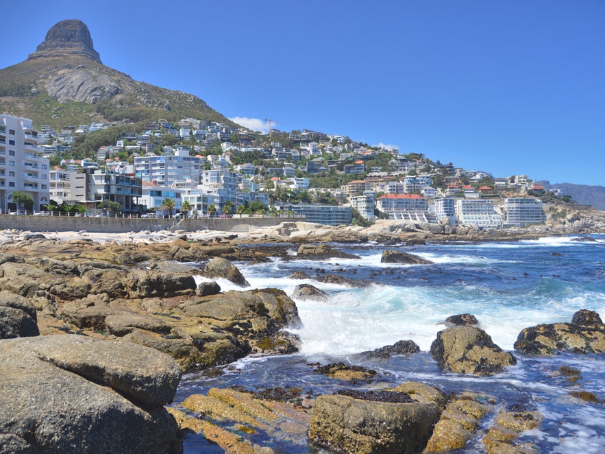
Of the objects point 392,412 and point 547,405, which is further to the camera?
point 547,405

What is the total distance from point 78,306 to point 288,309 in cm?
637

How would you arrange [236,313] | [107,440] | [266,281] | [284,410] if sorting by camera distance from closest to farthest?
[107,440], [284,410], [236,313], [266,281]

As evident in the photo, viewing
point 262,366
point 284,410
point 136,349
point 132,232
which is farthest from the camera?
point 132,232

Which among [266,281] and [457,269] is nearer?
[266,281]

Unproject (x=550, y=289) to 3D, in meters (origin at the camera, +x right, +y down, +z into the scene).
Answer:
(12.49, 3.13, 22.29)

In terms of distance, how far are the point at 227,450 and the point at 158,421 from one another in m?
1.37

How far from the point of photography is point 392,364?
11287 millimetres

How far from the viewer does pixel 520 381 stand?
10.1 metres

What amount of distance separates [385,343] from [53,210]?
62.3 m

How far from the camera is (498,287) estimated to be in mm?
23695

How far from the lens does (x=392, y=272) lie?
3142cm

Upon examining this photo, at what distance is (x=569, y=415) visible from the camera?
27.0 feet

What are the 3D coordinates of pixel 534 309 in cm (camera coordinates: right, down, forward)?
(958, 341, 1828)

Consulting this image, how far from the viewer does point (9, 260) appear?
1896cm

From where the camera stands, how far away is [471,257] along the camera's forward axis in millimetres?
43307

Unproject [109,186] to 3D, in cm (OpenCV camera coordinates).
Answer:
(-3247, -686, 7701)

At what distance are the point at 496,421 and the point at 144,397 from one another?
597 centimetres

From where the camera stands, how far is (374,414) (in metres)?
6.66

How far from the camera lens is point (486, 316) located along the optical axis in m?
16.8

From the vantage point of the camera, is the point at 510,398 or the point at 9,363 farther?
the point at 510,398

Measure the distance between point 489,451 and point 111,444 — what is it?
534cm

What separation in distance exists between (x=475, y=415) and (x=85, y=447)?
633cm
